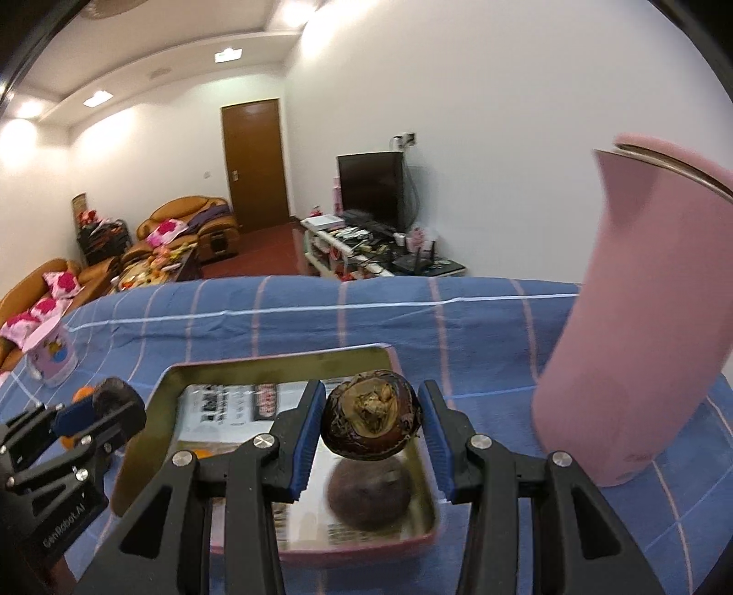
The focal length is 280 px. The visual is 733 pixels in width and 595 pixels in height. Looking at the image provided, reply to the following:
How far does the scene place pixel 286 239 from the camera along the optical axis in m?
3.494

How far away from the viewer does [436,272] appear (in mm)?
1251

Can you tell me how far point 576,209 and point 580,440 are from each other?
0.904 metres

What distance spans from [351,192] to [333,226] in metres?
0.287

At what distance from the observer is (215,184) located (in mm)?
3382

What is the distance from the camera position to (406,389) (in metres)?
0.110

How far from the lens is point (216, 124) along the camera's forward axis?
2953mm

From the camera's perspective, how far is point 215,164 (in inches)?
127.89

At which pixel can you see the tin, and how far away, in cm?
(275,364), 21.7 cm

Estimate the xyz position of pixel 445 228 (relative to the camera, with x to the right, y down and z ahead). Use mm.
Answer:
(383, -441, 1344)

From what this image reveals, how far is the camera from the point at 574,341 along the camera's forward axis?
0.502 ft

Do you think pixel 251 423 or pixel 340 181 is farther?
pixel 340 181

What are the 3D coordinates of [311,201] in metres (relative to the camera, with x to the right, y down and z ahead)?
(-0.705, -1.392, 3.203)

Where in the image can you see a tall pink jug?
[642,321]

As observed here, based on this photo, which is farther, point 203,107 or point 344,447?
point 203,107

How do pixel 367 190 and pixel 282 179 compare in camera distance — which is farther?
pixel 282 179

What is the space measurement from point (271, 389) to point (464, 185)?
4.056 feet

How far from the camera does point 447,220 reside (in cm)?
131.0

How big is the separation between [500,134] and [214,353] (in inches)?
46.39
